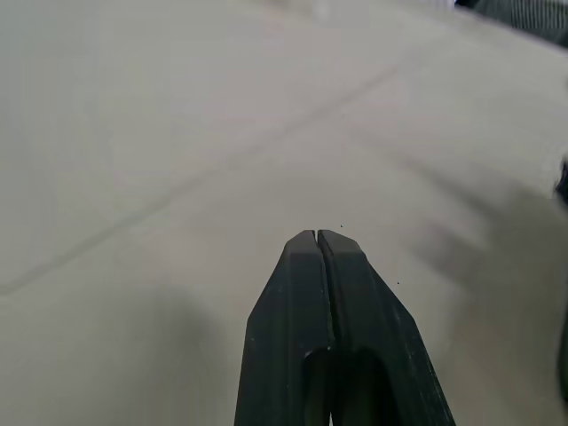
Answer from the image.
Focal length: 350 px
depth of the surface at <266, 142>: 21.6 centimetres.
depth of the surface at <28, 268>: 13.1 centimetres.
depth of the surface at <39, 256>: 13.5 centimetres.
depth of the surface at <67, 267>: 13.4 centimetres.
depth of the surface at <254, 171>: 19.5 centimetres.
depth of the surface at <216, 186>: 18.0 centimetres.
